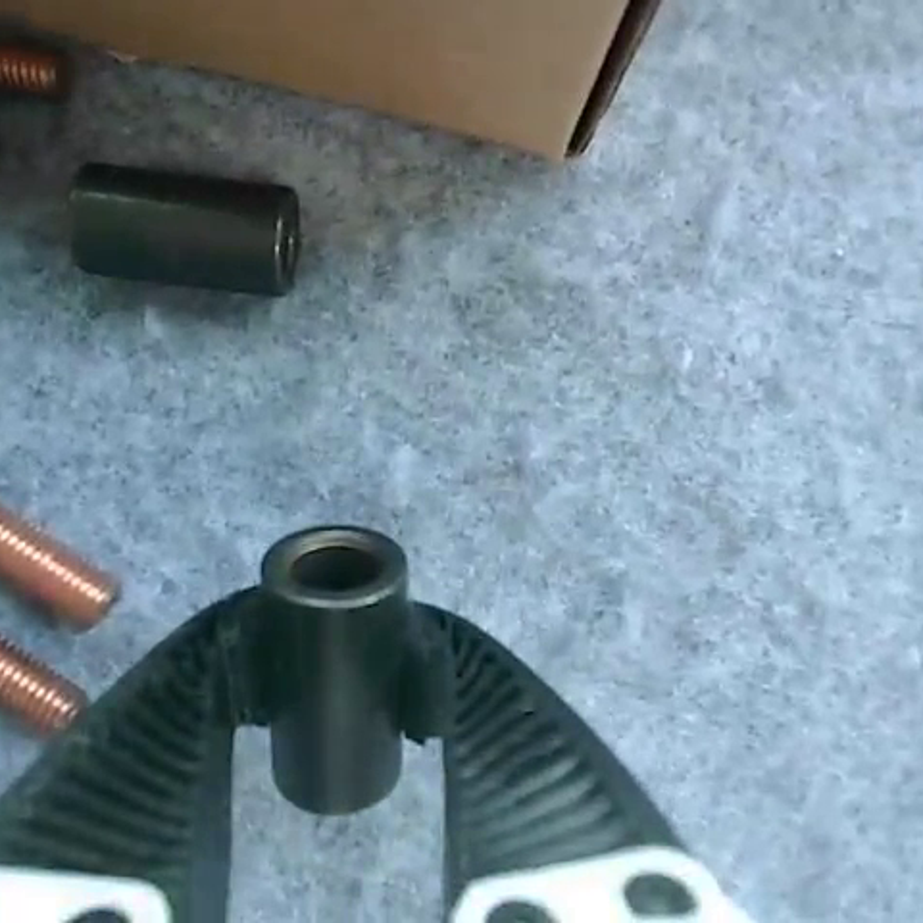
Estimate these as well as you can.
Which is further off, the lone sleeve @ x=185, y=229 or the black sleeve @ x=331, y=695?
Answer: lone sleeve
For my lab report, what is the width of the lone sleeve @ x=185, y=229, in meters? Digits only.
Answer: 0.017
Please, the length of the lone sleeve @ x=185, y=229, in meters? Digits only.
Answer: 0.035
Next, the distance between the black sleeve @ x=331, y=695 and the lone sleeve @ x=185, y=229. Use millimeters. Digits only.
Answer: 77
